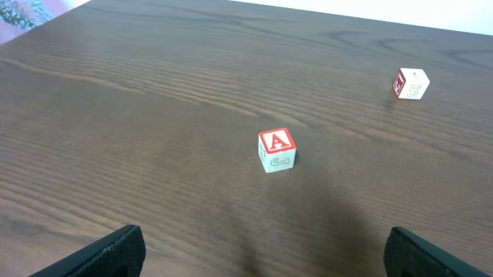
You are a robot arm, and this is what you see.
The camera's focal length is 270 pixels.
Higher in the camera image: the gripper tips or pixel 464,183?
Pixel 464,183
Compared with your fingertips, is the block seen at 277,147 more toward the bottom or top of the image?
Top
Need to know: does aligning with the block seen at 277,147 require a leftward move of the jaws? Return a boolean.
False
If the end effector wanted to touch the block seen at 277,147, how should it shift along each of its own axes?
Right by 1.5 cm; down by 3.9 cm; forward by 15.5 cm
